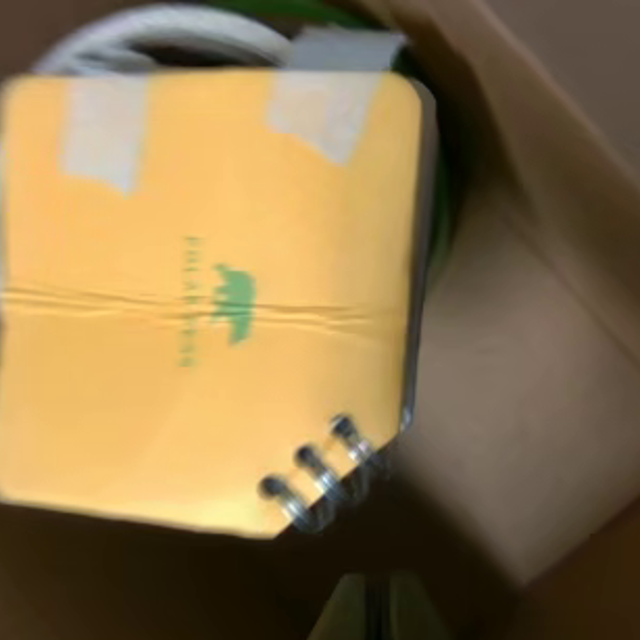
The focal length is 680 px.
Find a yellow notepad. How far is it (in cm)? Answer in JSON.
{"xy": [211, 197], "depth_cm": 10.7}
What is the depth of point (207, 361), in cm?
10.9
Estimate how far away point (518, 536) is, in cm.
20.7
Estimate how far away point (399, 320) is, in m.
0.105
